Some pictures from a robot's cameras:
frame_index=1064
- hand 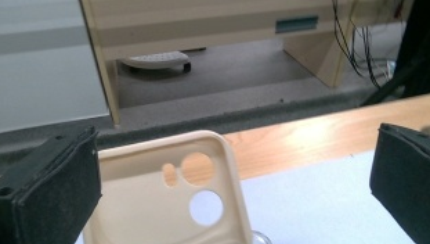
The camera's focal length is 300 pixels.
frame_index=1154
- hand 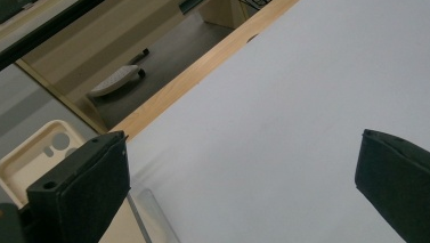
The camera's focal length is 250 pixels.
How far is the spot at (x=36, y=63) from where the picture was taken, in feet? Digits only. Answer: 3.8
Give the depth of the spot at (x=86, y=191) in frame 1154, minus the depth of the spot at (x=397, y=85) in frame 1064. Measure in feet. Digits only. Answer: -4.2
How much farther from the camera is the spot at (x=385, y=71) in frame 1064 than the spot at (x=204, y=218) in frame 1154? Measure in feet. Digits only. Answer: 4.9
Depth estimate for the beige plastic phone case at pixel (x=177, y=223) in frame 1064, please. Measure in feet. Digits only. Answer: 0.5
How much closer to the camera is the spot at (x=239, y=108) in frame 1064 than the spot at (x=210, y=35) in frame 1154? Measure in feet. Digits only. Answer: 1.2
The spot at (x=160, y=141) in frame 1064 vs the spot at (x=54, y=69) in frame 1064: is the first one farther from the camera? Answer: No
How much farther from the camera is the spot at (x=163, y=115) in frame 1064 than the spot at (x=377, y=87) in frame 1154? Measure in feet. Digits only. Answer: 4.2
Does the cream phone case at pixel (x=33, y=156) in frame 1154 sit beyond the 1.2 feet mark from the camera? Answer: No
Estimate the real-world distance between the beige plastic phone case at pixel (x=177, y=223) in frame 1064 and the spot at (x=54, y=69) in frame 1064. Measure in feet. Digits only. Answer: 4.0
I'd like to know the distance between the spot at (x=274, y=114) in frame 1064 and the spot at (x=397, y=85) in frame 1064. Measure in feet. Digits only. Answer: 1.8
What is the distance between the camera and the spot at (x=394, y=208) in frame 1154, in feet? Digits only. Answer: 0.2
